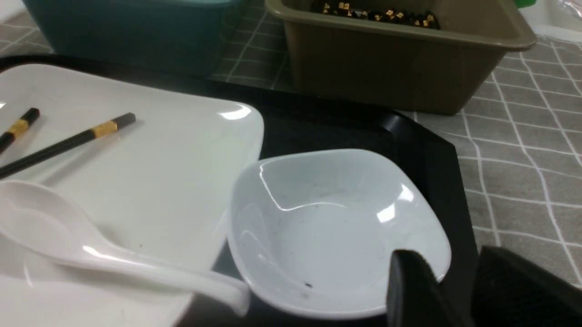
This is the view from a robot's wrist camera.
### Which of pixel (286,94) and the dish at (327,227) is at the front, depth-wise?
the dish at (327,227)

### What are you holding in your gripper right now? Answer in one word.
Nothing

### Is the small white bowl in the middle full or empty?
The small white bowl is empty.

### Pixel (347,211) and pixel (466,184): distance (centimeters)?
11.0 cm

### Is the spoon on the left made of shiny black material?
No, the spoon on the left is white.

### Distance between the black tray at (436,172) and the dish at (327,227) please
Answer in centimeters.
10.2 cm

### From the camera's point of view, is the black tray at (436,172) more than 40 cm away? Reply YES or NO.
NO

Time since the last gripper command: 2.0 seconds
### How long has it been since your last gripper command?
It has been 2.0 seconds since my last gripper command.

